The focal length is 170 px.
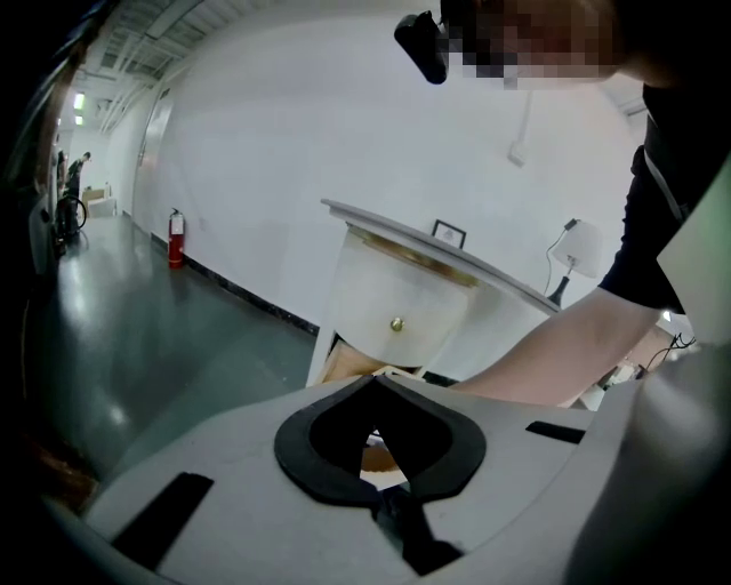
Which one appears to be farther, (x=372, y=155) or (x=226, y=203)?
(x=226, y=203)

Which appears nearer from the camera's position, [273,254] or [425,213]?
[425,213]

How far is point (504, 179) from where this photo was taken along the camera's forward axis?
0.583 meters

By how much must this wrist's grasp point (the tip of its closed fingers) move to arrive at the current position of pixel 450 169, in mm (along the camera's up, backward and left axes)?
(581, -508, -344)

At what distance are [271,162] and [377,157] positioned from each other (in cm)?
55.6

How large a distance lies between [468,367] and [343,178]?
3.995 feet

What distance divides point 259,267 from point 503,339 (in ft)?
4.777

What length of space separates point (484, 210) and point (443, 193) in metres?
0.204

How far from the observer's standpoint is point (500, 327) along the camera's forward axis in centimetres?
79.6

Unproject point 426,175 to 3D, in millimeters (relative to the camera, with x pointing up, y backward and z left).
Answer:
(500, -644, -247)

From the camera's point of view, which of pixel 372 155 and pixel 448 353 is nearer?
pixel 372 155

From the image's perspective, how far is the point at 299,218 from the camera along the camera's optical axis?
30.88 inches

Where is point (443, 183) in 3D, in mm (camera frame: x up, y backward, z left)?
(467, -643, -322)

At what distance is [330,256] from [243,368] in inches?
26.45

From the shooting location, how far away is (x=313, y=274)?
2.840 ft

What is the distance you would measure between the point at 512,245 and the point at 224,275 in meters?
1.692

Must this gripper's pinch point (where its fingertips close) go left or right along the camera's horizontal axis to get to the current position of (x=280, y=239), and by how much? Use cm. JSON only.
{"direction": "left", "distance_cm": 47.5}

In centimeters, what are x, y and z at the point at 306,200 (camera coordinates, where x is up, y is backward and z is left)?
(43.8, -75.1, 30.1)

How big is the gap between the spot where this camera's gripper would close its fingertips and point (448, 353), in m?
0.947

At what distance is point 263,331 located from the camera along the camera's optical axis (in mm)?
865

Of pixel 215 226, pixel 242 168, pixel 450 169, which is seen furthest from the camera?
pixel 215 226

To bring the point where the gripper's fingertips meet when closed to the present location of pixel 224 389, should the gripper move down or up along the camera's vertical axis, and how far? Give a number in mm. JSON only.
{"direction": "down", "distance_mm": 349}

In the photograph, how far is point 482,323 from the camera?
810mm

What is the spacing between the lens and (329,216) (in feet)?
2.499

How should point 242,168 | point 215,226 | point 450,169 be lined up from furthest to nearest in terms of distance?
point 215,226
point 242,168
point 450,169

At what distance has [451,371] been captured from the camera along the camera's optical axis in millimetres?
927

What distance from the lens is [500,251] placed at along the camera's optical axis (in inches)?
27.11
